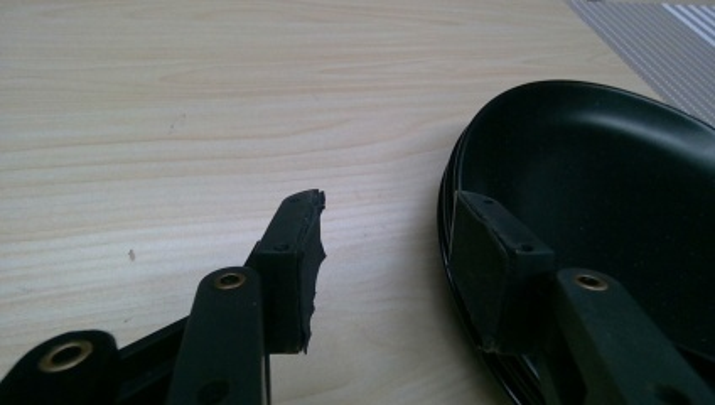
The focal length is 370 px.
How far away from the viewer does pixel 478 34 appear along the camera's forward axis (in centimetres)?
32.3

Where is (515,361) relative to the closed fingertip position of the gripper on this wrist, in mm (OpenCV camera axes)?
(41, 44, 3)

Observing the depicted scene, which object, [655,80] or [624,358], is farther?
[655,80]

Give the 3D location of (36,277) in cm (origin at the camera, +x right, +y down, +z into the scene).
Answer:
(-13.3, 3.1, 15.0)

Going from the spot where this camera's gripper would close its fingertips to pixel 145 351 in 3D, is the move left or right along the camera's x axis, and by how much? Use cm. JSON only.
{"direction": "left", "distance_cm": 4.6}

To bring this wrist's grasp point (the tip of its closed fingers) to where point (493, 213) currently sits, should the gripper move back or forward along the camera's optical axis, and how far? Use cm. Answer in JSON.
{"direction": "back", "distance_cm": 2.8}

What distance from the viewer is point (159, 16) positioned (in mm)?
258

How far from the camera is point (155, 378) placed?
6.0cm

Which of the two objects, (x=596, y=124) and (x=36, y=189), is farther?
(x=596, y=124)

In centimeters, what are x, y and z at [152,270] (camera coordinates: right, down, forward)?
(-9.0, 3.0, 16.0)

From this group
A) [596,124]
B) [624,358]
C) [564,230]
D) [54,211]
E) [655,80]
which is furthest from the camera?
[655,80]

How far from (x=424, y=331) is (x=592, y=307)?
11.5cm

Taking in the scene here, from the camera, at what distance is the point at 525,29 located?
0.343m

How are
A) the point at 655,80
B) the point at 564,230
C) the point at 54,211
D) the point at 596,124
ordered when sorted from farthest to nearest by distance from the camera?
the point at 655,80
the point at 596,124
the point at 564,230
the point at 54,211

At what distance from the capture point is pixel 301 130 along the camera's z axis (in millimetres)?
222

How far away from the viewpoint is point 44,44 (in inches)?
8.77

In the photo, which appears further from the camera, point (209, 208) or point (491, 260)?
point (209, 208)

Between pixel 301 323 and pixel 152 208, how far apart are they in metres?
0.133

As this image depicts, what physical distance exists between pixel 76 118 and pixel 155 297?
0.117 m

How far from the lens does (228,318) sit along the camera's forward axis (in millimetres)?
62

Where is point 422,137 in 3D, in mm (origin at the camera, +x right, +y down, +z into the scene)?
(42, -42, 237)

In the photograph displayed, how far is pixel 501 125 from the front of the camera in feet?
0.644

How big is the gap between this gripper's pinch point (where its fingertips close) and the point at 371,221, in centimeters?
8.1

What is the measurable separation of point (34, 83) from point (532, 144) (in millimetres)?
282

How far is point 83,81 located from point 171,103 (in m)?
0.052

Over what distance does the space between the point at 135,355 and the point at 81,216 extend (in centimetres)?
14.0

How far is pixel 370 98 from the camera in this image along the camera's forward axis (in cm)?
24.9
